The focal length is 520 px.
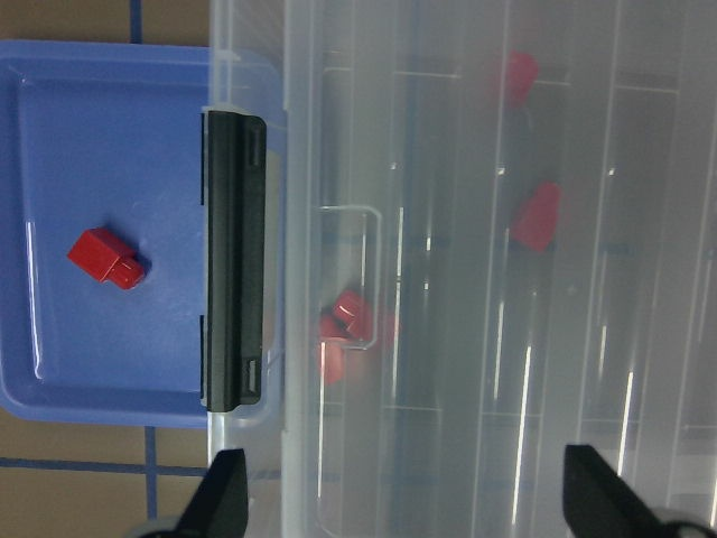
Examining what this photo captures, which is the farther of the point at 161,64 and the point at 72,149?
the point at 72,149

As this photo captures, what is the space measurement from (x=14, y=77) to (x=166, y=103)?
129 millimetres

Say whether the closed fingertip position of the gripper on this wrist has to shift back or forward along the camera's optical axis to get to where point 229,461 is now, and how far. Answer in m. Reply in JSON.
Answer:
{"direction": "back", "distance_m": 0.024}

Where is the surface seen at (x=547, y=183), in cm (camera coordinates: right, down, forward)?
(9.9, -4.7, 27.7)

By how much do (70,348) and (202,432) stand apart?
146mm

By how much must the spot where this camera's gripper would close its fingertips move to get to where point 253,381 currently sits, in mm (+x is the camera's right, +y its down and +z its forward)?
(-78, 10, 156)

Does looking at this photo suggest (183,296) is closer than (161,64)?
No

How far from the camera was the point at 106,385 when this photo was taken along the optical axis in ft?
1.61

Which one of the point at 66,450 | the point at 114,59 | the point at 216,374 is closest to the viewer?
the point at 216,374

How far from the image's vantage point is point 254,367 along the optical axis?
31.5 cm

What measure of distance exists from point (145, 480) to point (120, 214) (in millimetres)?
259

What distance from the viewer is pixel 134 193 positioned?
0.46 m

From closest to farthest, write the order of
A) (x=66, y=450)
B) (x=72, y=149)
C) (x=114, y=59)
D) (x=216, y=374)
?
(x=216, y=374) < (x=114, y=59) < (x=72, y=149) < (x=66, y=450)

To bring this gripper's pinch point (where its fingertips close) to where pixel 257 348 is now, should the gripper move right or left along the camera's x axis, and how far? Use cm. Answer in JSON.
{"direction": "left", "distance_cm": 7.6}

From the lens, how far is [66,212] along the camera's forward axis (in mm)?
466

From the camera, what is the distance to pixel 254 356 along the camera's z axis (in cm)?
31.5

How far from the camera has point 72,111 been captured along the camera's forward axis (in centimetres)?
45.2

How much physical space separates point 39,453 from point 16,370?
3.65 inches

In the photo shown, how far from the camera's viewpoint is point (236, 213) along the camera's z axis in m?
0.30

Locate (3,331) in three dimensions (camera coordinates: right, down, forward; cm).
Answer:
(-31.8, 5.3, 46.0)

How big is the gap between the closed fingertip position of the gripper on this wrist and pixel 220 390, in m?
0.18

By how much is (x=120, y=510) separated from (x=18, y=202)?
0.31 m

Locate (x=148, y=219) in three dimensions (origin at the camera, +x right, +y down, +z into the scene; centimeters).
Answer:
(-19.1, -4.7, 46.5)

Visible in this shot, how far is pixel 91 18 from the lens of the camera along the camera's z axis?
0.44m

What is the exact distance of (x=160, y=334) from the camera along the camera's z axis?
18.98 inches

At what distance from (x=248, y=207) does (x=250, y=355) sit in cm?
8.9
